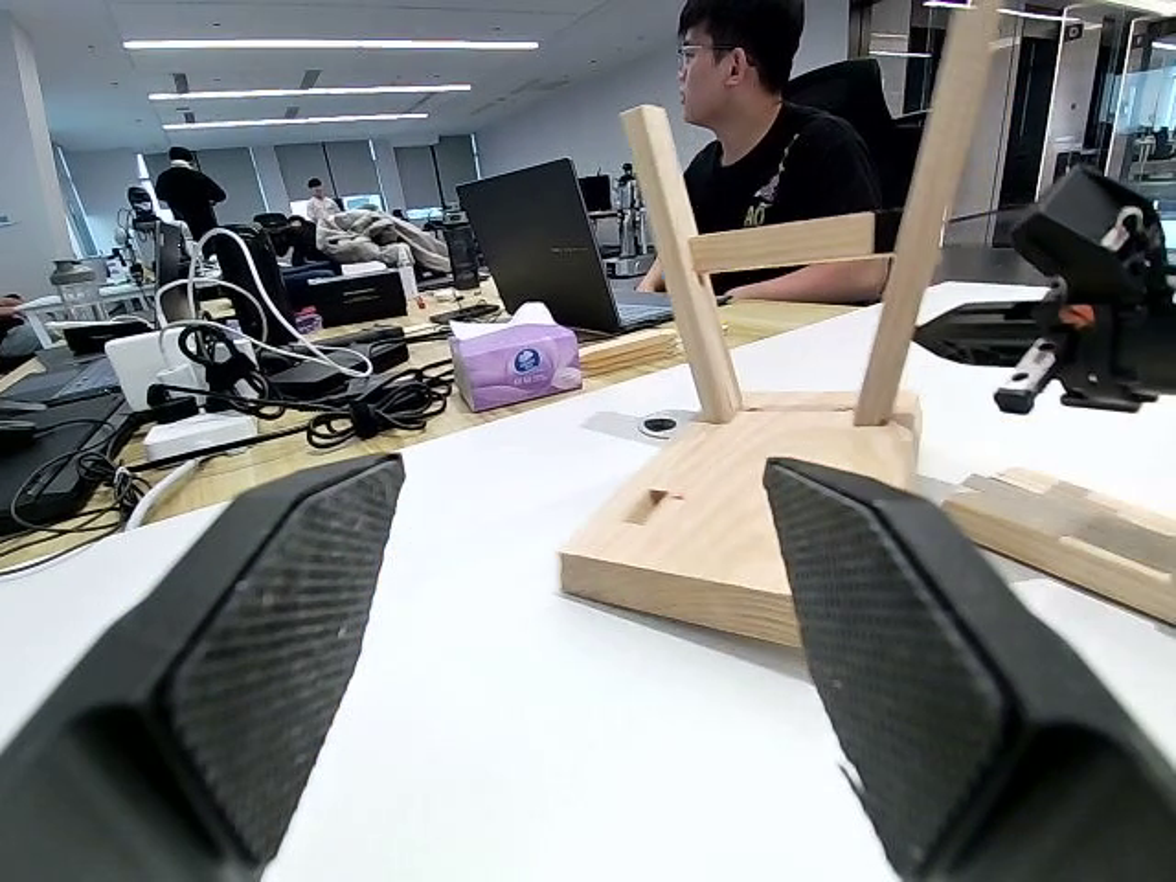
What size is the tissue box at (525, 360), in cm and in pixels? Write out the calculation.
Actual span ~ 12.7 cm
Edge pixels: (457, 369), (577, 354)
Apparent span = sqrt((577 - 457)**2 + (369 - 354)**2) = 121 px
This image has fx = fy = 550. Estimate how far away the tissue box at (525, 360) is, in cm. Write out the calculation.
Distance = focal length * actual span / apparent span = 550 * 12.7 / 121 = 57.7 cm
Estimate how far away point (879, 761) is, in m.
0.067
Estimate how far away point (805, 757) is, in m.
0.191
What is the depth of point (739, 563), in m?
0.247
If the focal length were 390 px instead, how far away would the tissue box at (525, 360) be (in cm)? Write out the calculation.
Distance = focal length * actual span / apparent span = 390 * 12.7 / 121 = 40.9 cm
